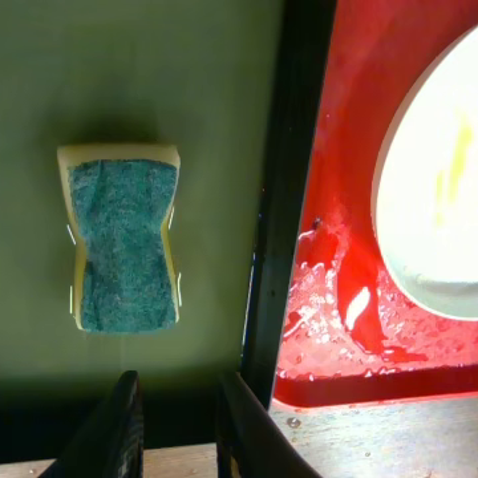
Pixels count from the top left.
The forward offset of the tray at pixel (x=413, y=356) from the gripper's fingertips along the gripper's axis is 6 in.
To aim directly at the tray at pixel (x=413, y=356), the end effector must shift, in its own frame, down.
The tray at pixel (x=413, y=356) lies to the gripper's right.
